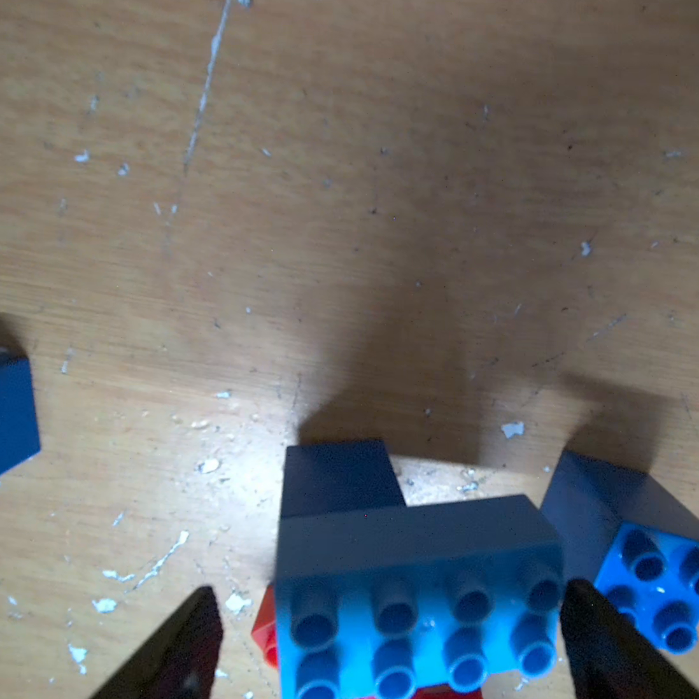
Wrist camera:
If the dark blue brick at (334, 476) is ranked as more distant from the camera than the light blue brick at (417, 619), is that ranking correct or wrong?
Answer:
correct
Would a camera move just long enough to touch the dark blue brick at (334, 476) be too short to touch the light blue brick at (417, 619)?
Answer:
no
